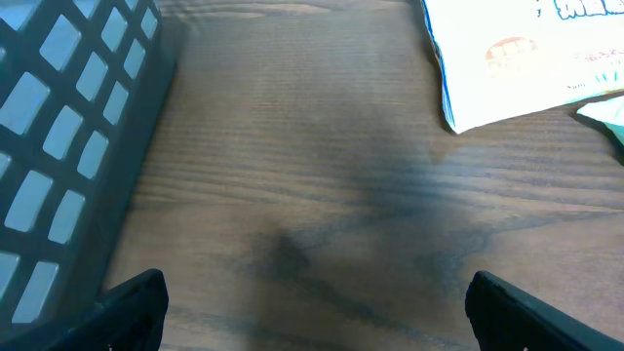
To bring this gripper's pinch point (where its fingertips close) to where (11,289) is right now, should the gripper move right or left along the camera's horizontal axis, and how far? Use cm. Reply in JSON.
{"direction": "left", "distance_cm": 12.4}

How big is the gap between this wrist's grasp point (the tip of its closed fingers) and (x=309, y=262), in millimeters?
89

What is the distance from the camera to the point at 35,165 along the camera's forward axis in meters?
0.137

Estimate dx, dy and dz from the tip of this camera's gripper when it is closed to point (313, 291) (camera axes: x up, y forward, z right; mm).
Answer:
(-30, 81, 0)

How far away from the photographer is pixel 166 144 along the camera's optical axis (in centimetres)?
23.4

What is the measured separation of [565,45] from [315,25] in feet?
0.578

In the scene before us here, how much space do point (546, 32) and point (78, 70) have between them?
262mm

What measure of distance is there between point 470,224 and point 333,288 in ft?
0.280

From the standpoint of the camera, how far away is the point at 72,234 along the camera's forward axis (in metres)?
0.161

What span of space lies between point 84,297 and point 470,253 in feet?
0.710

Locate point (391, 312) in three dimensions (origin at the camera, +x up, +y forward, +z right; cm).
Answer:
(-7.2, 16.6, 4.1)

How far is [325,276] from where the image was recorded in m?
0.179

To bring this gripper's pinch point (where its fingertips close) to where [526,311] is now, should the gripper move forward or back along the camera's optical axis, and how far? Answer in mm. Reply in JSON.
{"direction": "back", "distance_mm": 27}

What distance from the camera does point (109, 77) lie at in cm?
17.9

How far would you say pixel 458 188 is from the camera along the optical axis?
0.620ft

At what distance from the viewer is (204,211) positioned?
0.207 metres

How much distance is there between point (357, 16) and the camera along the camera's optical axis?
0.264 m

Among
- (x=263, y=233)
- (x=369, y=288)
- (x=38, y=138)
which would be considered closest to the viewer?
(x=38, y=138)

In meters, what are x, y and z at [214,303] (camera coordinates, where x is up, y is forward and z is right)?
(-0.073, 0.181, -0.058)

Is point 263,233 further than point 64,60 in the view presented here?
Yes

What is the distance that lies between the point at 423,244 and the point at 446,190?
0.119ft

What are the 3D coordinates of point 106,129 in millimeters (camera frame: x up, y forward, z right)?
(27, 180, -119)

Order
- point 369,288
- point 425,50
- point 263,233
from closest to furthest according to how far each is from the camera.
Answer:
point 369,288
point 263,233
point 425,50

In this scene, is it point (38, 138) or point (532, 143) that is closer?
point (38, 138)

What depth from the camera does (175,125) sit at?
0.240m

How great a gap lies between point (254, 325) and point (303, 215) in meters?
0.067

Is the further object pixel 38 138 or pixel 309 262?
pixel 309 262
